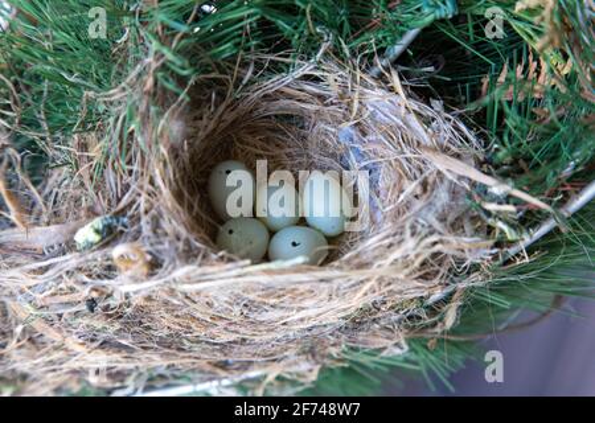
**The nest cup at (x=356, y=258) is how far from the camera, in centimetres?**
23.0

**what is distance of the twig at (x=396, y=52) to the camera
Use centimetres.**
24.4

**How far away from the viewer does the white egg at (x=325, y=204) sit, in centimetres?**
25.5

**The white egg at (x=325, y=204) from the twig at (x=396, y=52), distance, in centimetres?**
4.6

